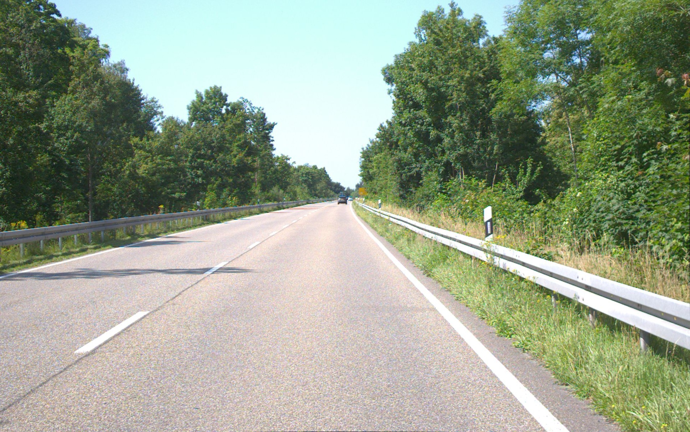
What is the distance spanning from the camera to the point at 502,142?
55693mm

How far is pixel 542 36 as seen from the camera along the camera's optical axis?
114ft

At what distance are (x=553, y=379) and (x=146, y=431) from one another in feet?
12.4

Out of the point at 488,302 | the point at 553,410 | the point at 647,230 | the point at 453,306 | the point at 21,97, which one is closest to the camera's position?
the point at 553,410

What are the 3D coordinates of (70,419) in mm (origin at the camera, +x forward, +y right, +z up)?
(8493, -1876, -1421)

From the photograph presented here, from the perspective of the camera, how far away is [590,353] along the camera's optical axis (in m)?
10.0

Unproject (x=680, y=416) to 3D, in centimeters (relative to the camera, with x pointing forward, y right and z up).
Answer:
(732, 201, -121)

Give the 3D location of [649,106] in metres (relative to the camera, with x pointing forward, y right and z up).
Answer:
(21.04, 5.24, 1.78)

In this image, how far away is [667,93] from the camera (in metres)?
21.1

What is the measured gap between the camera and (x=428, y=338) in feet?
43.7

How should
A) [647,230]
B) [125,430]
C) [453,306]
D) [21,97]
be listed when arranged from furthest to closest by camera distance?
[21,97], [647,230], [453,306], [125,430]

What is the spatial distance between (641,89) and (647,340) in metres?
12.2

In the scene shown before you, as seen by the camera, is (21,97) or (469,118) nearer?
(21,97)

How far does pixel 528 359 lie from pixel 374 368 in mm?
1597

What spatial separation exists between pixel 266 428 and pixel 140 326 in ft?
21.2

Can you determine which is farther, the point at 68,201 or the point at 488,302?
the point at 68,201

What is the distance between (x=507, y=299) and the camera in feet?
49.4

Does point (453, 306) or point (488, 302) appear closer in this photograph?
point (488, 302)

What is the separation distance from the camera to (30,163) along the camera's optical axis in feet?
144

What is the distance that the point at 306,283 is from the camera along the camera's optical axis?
21.4 m

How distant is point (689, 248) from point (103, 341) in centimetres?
807

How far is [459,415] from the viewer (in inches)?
339

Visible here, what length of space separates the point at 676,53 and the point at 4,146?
28437 mm
